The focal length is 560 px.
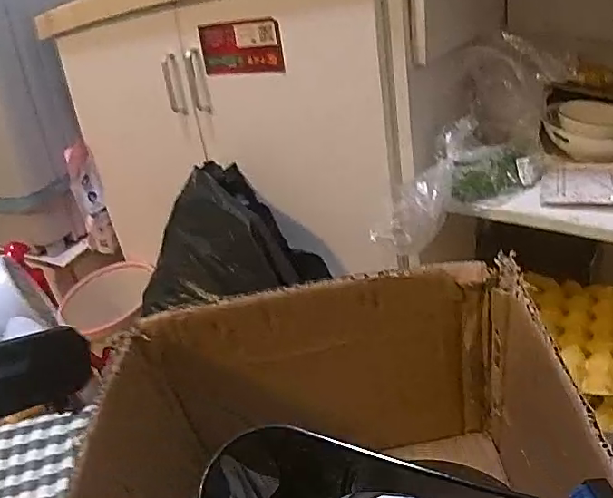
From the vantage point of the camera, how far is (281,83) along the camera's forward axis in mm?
759

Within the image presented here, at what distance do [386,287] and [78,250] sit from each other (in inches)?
42.33

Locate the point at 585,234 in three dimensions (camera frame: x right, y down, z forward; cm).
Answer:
(34.8, -2.6, 64.8)

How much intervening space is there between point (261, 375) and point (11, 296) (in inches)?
8.35

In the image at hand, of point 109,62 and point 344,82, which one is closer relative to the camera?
point 344,82

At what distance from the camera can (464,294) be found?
0.308 metres

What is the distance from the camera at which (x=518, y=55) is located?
698 mm

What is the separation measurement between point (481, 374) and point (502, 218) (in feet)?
1.340

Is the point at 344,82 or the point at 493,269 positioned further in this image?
the point at 344,82

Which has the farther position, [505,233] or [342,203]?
[505,233]

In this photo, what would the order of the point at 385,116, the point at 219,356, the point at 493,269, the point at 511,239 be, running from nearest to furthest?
the point at 493,269 < the point at 219,356 < the point at 385,116 < the point at 511,239

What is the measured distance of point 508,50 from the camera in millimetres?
700

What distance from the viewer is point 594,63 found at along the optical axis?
859mm

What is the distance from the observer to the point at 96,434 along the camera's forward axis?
256mm

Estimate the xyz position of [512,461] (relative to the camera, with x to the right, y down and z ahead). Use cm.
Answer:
(13.0, 13.4, 32.2)

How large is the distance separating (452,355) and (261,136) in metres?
0.569

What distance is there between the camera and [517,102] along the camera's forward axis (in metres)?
0.732

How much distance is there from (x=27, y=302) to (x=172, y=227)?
746mm

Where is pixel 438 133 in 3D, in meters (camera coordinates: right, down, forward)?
(0.175, -0.161, 0.745)

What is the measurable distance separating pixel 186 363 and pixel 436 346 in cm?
15.4

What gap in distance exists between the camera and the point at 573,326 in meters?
0.863

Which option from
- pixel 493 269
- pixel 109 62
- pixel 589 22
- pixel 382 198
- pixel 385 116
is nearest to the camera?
pixel 493 269

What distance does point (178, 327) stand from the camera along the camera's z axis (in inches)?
12.62
